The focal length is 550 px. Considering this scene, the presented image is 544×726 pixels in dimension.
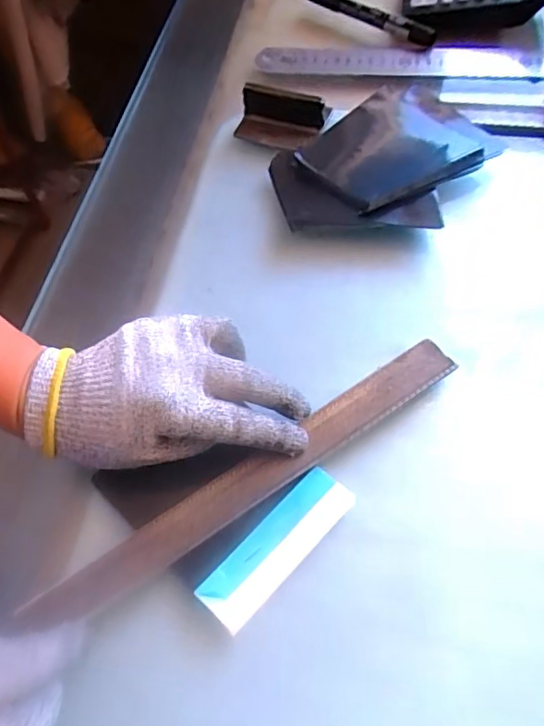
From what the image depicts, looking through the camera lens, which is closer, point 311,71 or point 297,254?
point 297,254

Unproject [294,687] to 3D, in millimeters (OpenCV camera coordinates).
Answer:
(11, 166, 271)

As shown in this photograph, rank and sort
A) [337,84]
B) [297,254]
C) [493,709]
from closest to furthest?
1. [493,709]
2. [297,254]
3. [337,84]

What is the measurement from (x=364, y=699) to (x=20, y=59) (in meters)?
1.597

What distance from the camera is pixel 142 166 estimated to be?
1.661 ft

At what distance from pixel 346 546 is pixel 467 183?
1.024 ft

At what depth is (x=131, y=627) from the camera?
27.7 cm

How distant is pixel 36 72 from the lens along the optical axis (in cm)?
140.9

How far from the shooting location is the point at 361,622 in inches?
11.42

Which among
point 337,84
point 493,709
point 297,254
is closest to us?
point 493,709

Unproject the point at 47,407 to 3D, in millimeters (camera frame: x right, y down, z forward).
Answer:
(-124, 25, 295)

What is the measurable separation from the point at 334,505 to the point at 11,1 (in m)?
1.466

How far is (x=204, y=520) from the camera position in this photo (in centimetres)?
30.4

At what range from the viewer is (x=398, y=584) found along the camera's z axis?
30.6cm

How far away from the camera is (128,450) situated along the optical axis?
296 mm

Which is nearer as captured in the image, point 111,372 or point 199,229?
point 111,372

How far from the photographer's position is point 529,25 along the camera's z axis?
58.3cm

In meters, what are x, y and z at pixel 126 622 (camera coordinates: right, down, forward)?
(-0.078, 0.138, 0.277)

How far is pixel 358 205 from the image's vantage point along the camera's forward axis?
424 millimetres

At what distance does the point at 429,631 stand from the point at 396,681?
32mm

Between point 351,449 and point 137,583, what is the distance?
14.5cm

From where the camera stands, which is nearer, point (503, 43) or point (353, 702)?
point (353, 702)

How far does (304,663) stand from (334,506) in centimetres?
8.4
